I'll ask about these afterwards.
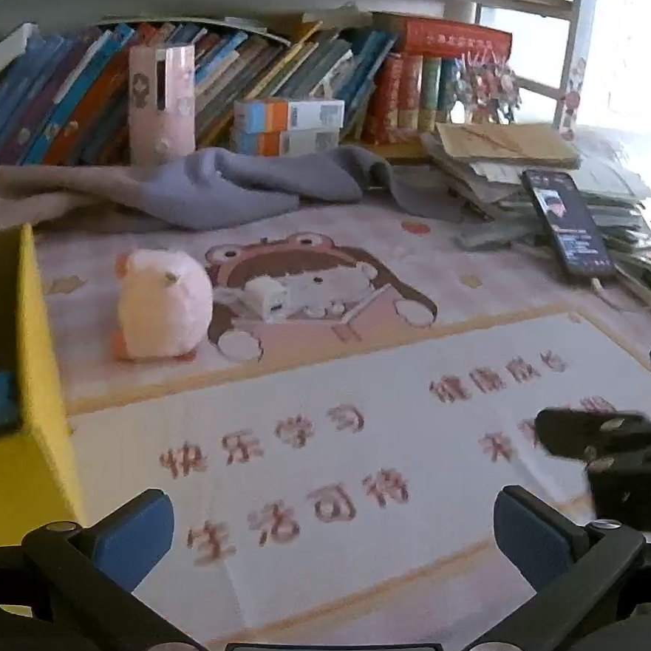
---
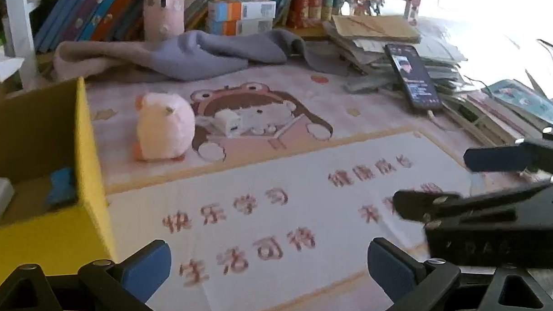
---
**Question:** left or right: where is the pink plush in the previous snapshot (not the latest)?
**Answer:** left

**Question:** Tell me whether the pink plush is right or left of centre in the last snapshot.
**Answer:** left

